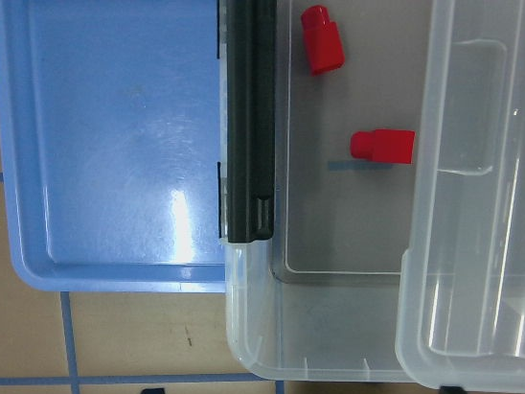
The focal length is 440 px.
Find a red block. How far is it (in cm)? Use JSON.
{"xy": [322, 37], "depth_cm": 41.2}
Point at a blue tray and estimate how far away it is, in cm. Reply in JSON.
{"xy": [107, 83], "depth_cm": 45.7}
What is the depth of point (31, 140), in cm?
46.1
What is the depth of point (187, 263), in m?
0.490
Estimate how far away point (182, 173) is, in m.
0.472
